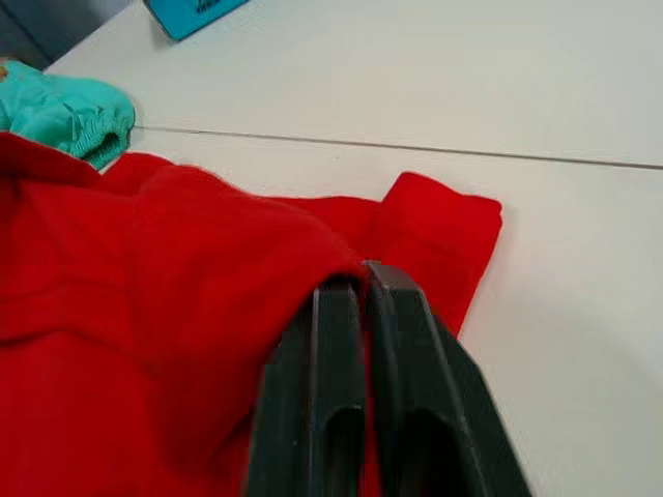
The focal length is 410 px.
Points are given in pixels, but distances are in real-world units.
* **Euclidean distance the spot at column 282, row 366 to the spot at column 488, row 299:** 9.5 cm.
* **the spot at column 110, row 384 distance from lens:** 14.4 cm.
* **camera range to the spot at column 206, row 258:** 9.2 cm.
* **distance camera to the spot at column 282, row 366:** 6.4 cm.
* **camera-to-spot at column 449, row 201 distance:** 15.3 cm.
